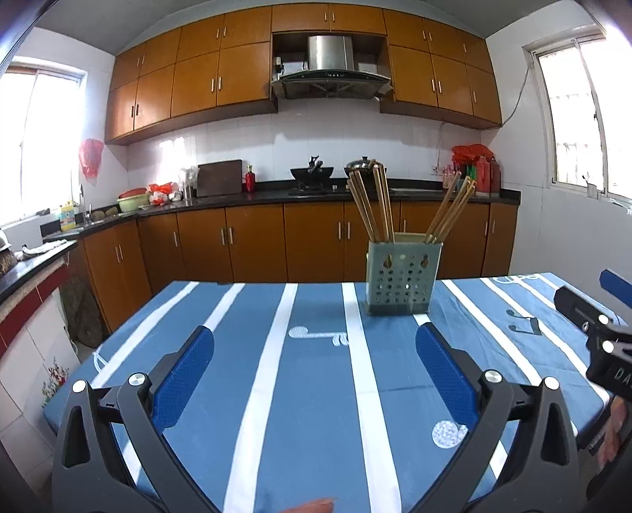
The spot at (247, 62) and the spot at (460, 336): distance in meters?
2.0 m.
How far back from the lens is the spot at (247, 62) in meters?
1.3 m.
How distant is the spot at (216, 78) from the spot at (262, 268) in meters?
1.5 m.
camera to the spot at (262, 268) distance pls
(Unit: meters)
1.6 m.
Tell me the distance between the camera and the spot at (449, 143). (Unit: meters)
1.9 m.
